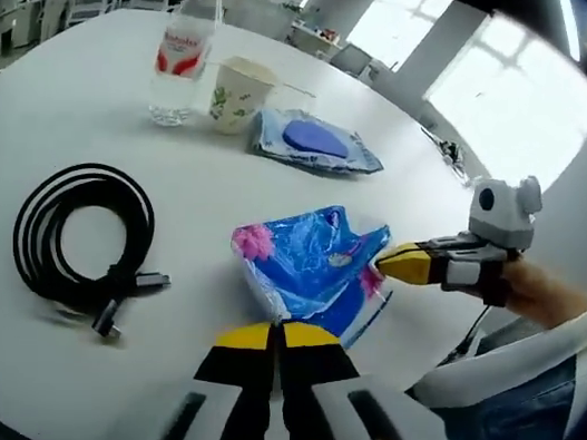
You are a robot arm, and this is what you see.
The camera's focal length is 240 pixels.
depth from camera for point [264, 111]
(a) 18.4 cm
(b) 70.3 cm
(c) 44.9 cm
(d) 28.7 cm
d

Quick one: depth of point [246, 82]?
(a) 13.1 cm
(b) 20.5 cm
b

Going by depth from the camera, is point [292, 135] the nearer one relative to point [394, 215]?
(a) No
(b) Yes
b

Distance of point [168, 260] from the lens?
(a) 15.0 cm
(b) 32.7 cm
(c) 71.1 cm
a

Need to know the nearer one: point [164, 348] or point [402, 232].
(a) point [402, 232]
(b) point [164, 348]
b

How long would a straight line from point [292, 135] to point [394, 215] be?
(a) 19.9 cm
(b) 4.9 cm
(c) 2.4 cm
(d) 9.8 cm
a

